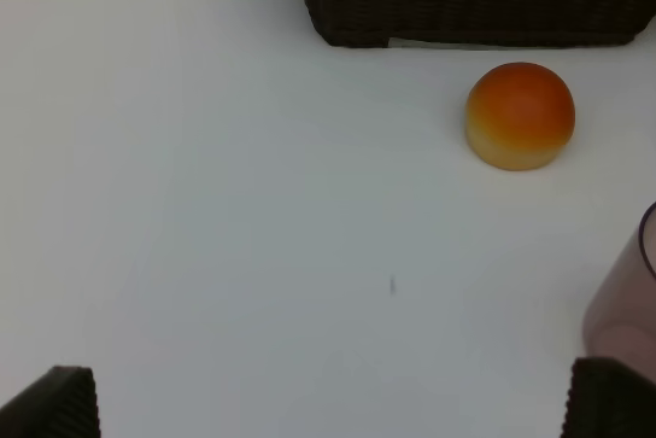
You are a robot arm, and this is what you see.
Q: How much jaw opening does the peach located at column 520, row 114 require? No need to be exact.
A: 6 cm
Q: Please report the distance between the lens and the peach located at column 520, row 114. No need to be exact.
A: 44 cm
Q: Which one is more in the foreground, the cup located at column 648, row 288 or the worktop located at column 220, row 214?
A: the cup
